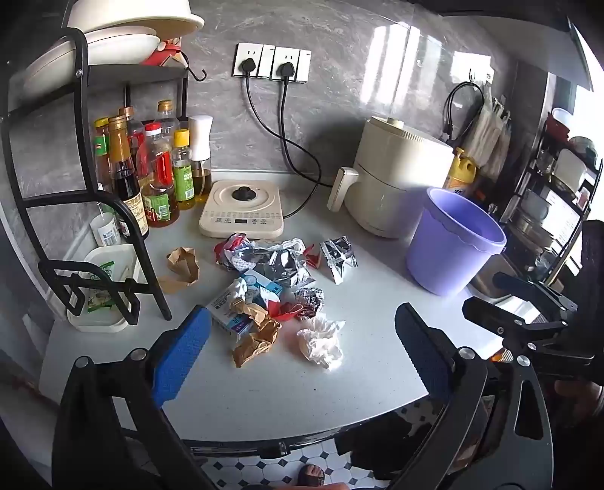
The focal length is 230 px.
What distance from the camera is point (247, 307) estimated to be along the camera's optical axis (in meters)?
0.261

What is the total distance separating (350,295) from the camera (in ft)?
1.263

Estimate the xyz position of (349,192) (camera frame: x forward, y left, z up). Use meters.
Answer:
(0.571, -0.122, 0.126)

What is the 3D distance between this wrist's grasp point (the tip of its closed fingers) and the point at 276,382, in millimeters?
187

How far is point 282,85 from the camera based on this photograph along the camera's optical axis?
0.467 metres

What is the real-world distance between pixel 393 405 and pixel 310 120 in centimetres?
62.3

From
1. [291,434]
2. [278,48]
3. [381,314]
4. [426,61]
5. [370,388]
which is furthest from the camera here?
[426,61]

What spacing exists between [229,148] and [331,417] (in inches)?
23.73

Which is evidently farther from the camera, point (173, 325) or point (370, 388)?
point (173, 325)

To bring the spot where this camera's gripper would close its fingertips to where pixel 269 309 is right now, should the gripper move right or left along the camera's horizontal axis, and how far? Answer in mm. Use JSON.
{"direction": "left", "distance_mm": 41}

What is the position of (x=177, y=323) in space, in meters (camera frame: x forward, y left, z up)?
(0.284, 0.178, -0.118)

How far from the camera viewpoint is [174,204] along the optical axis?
43.8 cm

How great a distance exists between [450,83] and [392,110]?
0.262 meters

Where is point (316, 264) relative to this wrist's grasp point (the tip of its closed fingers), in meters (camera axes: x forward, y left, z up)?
(0.297, -0.028, -0.008)

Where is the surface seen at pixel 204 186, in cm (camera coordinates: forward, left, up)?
(52.3, 23.7, 13.6)

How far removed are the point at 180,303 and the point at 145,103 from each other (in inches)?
19.11

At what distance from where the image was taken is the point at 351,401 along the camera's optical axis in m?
0.241

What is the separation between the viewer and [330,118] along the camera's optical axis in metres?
0.547

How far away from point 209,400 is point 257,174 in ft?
1.763

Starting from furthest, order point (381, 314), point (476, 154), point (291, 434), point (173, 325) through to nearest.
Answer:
1. point (476, 154)
2. point (381, 314)
3. point (173, 325)
4. point (291, 434)

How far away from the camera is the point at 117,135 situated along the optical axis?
26.4 cm

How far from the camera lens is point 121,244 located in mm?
370

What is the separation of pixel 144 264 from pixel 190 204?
32.3 cm

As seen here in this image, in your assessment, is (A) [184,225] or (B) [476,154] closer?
(A) [184,225]

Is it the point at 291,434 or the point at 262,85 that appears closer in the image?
the point at 291,434

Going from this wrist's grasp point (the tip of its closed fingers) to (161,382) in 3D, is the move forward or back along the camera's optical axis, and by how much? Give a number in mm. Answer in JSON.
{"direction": "back", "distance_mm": 72}

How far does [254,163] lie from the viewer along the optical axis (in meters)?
0.590
